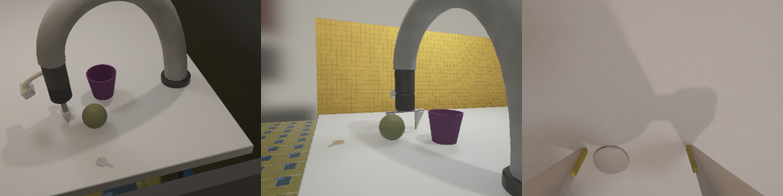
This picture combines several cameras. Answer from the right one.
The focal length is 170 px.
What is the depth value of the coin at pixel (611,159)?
Approximately 4.6 in.
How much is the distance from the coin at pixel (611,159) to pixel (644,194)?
The distance is about 1.8 in.
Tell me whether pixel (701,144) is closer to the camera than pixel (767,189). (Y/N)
Y
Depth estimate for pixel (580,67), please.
Around 3.7 in.
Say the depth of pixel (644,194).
The depth is 5.4 in.
